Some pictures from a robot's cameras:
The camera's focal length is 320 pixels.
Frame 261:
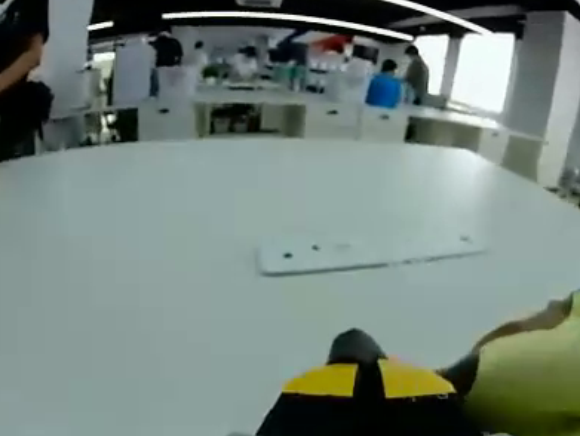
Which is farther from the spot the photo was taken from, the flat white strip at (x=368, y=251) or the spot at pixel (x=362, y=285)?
flat white strip at (x=368, y=251)

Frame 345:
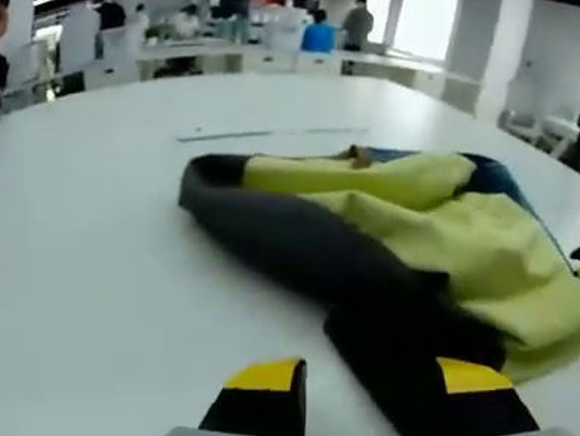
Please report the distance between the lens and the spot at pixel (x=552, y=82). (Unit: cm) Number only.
312.0

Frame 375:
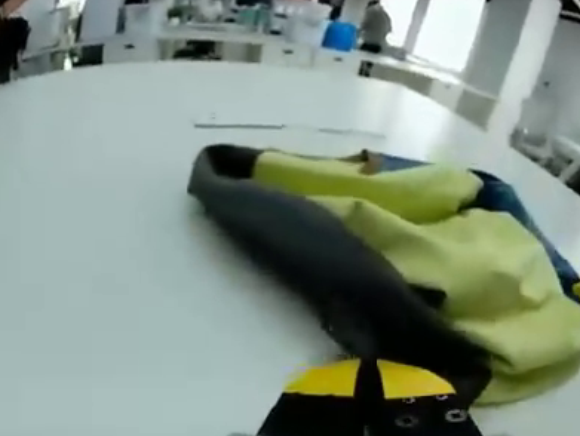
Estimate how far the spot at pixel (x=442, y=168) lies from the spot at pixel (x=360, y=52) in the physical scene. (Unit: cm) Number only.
285.2

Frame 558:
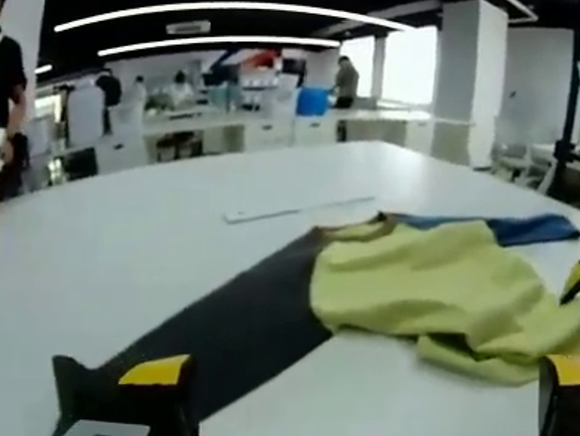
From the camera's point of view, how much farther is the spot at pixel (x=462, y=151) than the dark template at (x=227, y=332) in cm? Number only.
329.2

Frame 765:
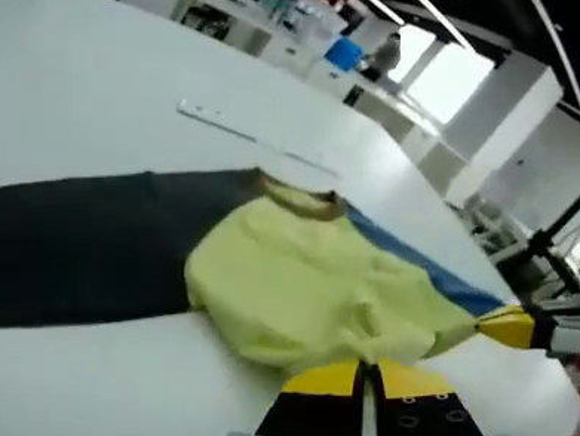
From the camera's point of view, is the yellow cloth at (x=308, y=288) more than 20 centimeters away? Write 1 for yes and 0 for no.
1

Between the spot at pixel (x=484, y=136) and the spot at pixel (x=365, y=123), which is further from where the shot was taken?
spot at pixel (x=484, y=136)

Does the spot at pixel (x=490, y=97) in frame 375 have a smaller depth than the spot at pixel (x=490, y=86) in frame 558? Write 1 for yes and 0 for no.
1

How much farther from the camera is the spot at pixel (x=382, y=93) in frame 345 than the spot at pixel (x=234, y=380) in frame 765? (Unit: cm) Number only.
60.6

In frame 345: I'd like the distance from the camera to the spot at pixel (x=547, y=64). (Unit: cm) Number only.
311.8

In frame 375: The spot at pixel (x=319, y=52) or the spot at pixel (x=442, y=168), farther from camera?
spot at pixel (x=319, y=52)

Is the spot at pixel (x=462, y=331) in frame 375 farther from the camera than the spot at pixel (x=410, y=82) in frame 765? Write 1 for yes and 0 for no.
0

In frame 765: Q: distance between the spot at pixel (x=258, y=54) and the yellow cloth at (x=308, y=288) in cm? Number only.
225.4

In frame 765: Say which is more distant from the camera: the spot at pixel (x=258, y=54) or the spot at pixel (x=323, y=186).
spot at pixel (x=258, y=54)

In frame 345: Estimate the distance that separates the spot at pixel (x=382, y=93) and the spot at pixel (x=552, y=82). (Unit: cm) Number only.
453.1

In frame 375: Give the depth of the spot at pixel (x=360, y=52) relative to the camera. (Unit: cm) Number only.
263.9

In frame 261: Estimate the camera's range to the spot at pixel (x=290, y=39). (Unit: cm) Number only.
571.4

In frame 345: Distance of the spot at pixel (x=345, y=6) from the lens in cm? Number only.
565.6

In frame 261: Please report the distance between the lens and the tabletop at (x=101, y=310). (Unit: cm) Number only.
23.2

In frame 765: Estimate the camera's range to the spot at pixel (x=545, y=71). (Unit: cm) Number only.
290.3

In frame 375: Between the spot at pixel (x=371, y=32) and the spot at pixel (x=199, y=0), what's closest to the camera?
spot at pixel (x=371, y=32)

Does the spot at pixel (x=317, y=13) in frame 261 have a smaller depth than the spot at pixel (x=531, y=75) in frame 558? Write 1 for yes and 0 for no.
0

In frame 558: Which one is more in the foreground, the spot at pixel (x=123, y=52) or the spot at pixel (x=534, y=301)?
spot at pixel (x=534, y=301)

